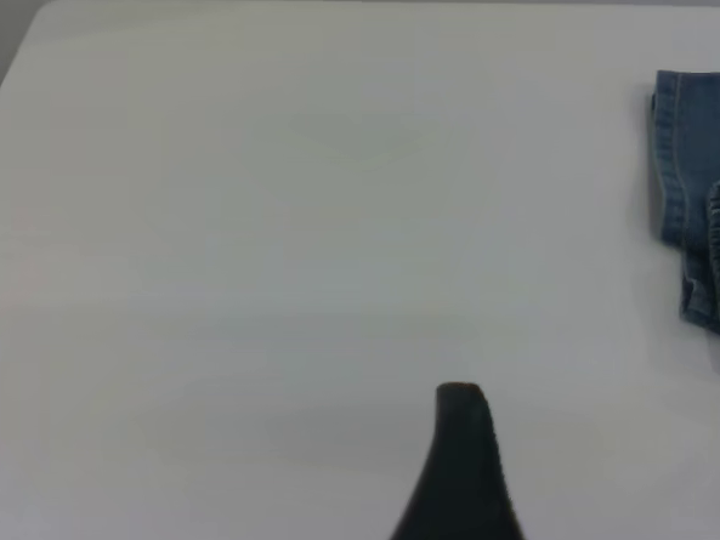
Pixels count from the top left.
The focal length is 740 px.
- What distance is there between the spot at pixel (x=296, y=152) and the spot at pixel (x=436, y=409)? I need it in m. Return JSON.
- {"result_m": 0.248}
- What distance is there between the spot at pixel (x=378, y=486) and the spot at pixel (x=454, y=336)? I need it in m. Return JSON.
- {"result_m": 0.114}
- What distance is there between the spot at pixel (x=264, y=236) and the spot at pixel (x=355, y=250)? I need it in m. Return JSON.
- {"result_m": 0.069}
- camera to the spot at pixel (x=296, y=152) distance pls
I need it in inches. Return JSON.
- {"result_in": 23.6}
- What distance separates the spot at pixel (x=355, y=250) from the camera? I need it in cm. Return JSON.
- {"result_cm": 53.9}
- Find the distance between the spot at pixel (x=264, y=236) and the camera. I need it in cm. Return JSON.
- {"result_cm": 54.8}
